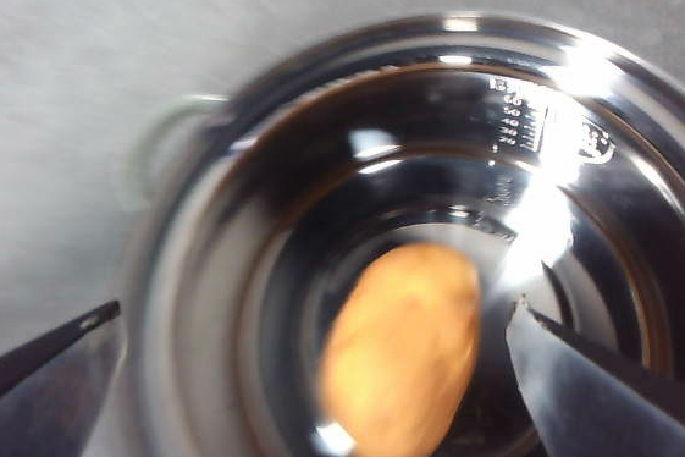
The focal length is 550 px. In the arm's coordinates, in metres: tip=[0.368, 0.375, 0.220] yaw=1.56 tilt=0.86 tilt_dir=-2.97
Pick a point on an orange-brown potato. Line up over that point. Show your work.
Orange-brown potato: at (397, 364)
Spot straight below the gripper: (365, 383)
Error right in the picture ≈ 0.012 m
Error up in the picture ≈ 0.005 m
Picture right, in the arm's axes = (cos(yaw), sin(yaw)) = (cos(1.56), sin(1.56)) = (0.011, 1.000)
Picture up, in the arm's axes = (-sin(yaw), cos(yaw)) = (-1.000, 0.011)
Move = error right · picture right + error up · picture up = 0.012 · (0.011, 1.000) + 0.005 · (-1.000, 0.011) = (-0.005, 0.012) m
Goal = tip + move = (0.368, 0.375) + (-0.005, 0.012) = (0.363, 0.387) m
Length of the move = √((-0.005)² + 0.012²) = 0.013 m
Lined up before moving (within 0.02 m)? 0.013 < 0.02, so yes
